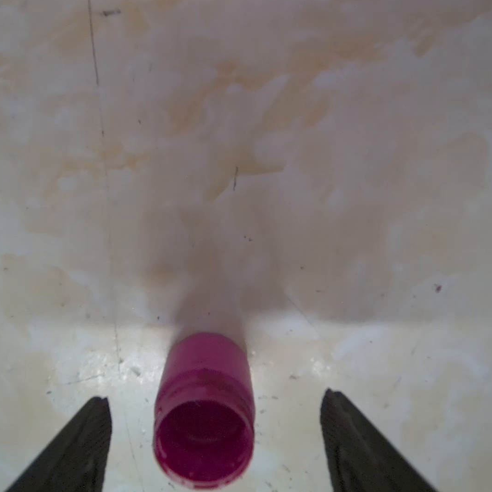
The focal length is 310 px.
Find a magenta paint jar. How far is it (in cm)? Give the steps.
Position in the image: (192, 458)
Endpoints: (155, 410), (254, 412)
Apparent size = √((254 - 155)² + (412 - 410)²) = 99 px
Actual size ≈ 3.0 cm
Distance = focal length × actual size / apparent size = 310 × 3.0 / 99 = 9.4 cm
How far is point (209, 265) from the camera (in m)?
0.114
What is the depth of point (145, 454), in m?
0.130
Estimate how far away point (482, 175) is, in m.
0.108
